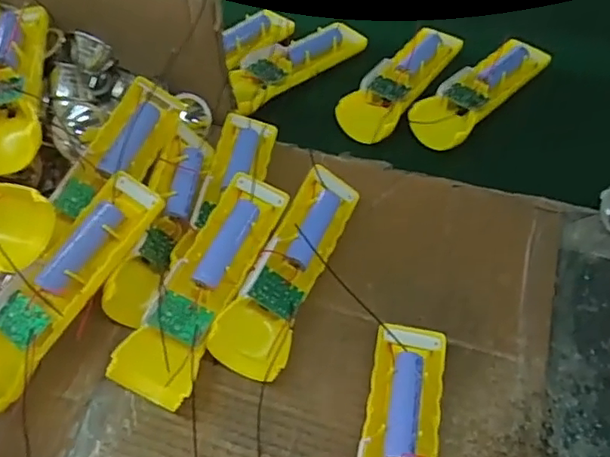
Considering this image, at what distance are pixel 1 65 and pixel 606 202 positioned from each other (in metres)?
0.417

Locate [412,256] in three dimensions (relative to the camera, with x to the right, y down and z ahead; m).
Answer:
(0.077, 0.020, 0.407)

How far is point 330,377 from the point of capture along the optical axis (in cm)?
36.3

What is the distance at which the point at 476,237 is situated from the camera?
0.407 metres

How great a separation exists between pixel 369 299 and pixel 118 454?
0.185 m

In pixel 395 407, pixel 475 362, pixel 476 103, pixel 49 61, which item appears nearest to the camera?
pixel 395 407

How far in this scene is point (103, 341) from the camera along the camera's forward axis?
374 mm

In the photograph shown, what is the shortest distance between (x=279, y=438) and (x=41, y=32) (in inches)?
12.64

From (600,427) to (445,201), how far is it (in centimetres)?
17.8

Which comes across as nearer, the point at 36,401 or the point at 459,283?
the point at 36,401

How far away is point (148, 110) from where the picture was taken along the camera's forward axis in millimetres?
399

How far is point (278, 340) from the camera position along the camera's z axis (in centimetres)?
36.1

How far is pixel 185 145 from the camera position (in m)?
0.431

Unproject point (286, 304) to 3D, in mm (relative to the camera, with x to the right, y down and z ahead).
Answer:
(-12, 49, 367)

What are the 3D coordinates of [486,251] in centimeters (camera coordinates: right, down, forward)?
(12.8, 1.6, 40.2)

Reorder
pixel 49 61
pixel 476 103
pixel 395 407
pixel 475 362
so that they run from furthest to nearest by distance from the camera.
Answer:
1. pixel 476 103
2. pixel 49 61
3. pixel 475 362
4. pixel 395 407

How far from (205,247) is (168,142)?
3.93 inches

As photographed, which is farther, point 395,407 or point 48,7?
point 48,7

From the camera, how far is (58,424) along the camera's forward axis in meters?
0.345

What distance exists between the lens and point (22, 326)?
1.123 feet

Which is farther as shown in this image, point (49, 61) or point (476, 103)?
point (476, 103)

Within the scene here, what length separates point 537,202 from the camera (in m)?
0.415

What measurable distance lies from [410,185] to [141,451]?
0.856 feet
